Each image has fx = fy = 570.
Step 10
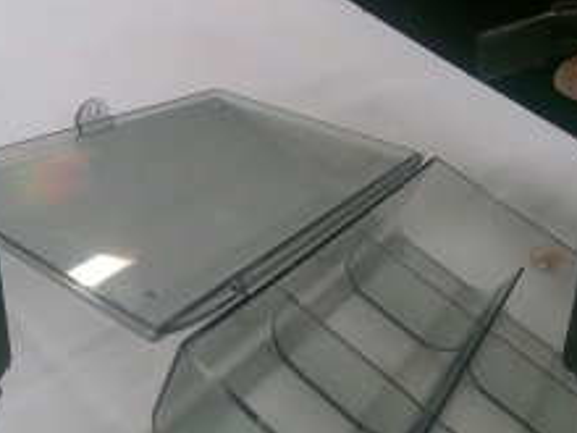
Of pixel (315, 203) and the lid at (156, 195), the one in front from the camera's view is the lid at (156, 195).
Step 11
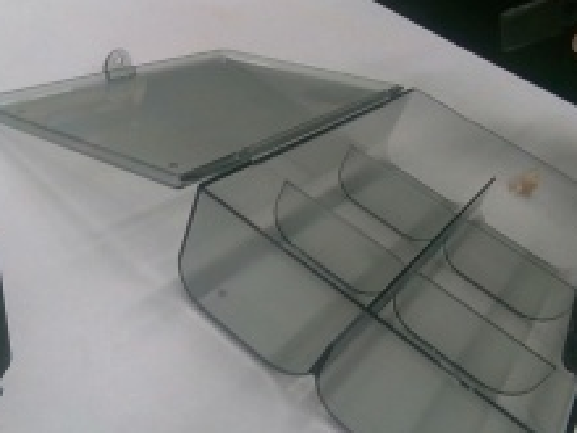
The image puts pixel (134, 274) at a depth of 0.199 metres.
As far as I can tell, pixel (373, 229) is 0.276 metres from the camera.
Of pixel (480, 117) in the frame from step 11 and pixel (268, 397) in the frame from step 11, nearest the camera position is pixel (268, 397) in the frame from step 11.
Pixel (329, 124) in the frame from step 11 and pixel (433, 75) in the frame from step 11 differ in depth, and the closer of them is pixel (329, 124) in the frame from step 11.
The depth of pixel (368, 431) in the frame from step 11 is 0.181 metres.
